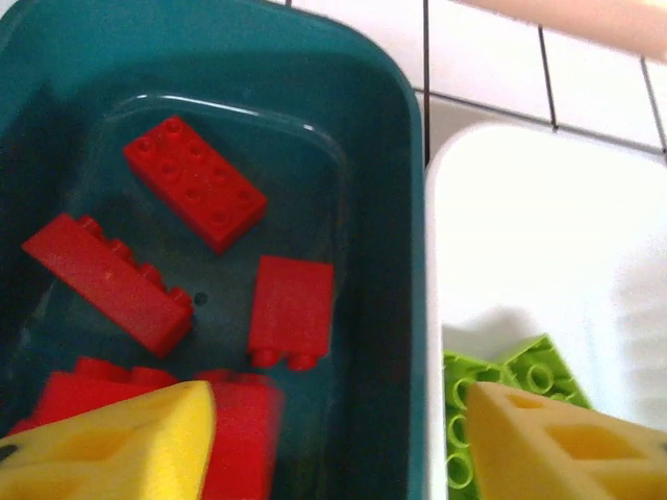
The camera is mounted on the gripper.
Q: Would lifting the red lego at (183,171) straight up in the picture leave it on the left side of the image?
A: yes
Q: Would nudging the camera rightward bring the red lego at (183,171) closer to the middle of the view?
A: no
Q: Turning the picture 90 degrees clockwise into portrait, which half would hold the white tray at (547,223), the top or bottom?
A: bottom
